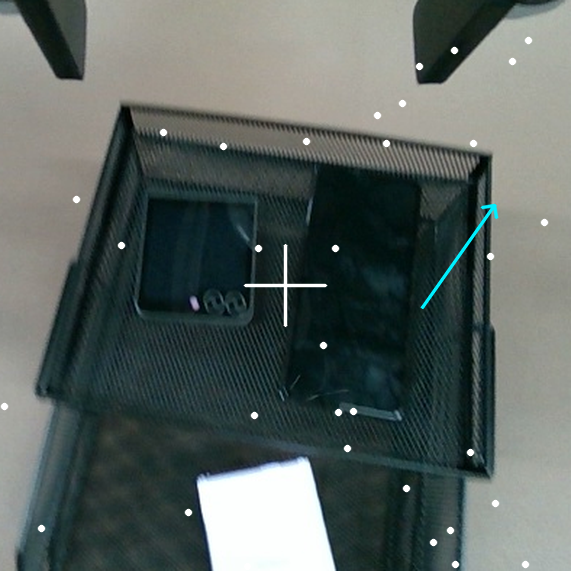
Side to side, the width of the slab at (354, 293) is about 6.9 cm.
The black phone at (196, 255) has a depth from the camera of 35.2 cm.
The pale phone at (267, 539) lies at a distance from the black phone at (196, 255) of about 18.2 cm.
